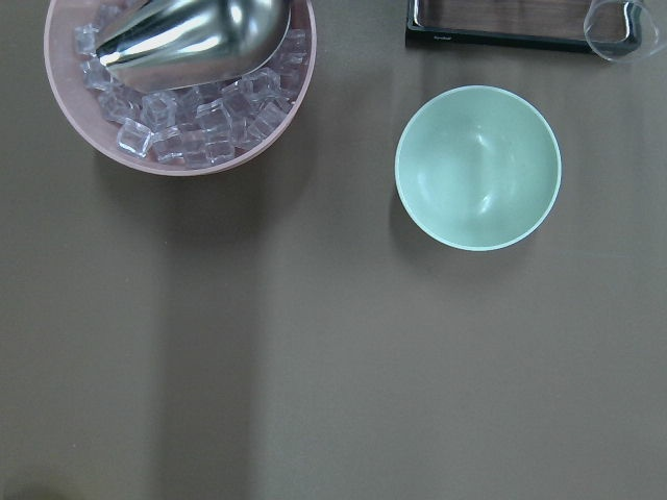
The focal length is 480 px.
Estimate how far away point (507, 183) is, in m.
0.435
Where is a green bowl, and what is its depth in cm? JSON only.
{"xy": [477, 167], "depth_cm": 44.1}
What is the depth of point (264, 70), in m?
0.378
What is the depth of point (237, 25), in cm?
34.1
